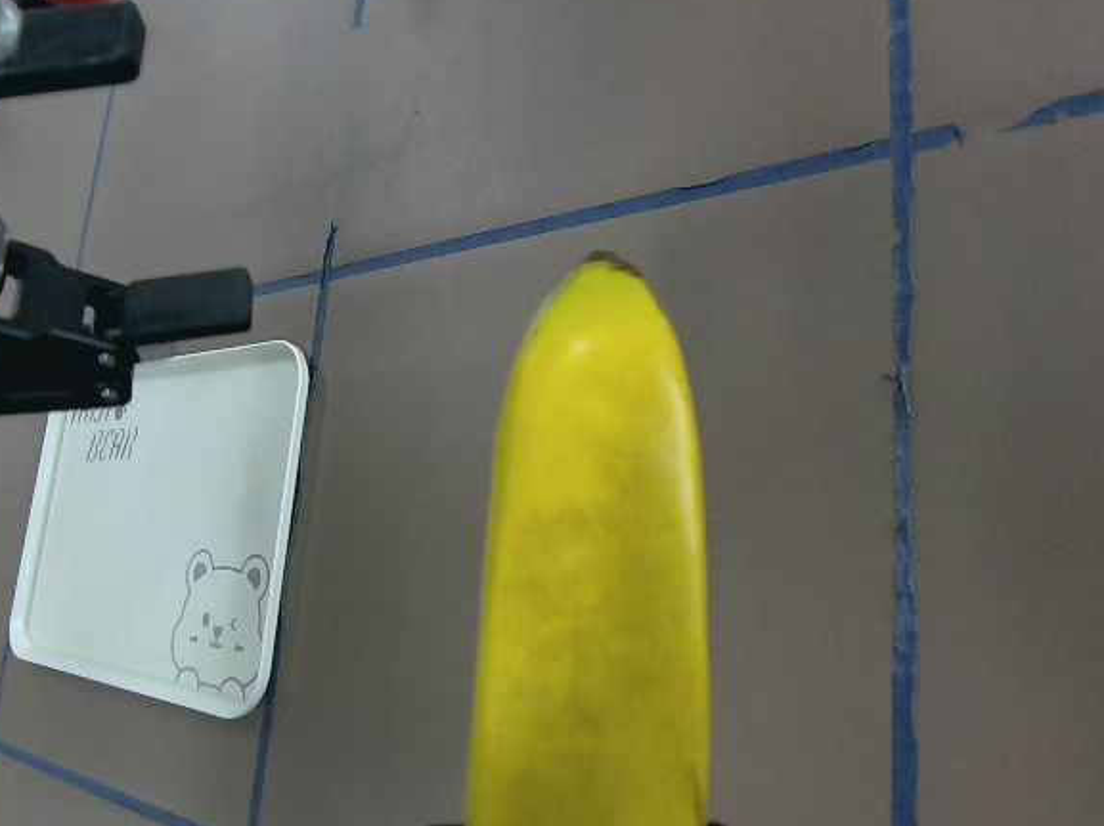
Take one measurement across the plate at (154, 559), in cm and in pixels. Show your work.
True span: about 27.0 cm
Edges: (134, 691), (180, 356)
Span in pixels = sqrt((180 - 134)^2 + (691 - 356)^2) = 338 px
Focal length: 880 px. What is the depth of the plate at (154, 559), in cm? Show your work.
Distance from the camera = focal length * true span / span in pixels = 880 * 27.0 / 338 = 70.3 cm
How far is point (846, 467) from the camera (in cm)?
39.1
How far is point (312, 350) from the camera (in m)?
0.645
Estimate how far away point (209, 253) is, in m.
0.763
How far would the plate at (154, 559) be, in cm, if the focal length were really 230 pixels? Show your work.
Distance from the camera = focal length * true span / span in pixels = 230 * 27.0 / 338 = 18.4 cm
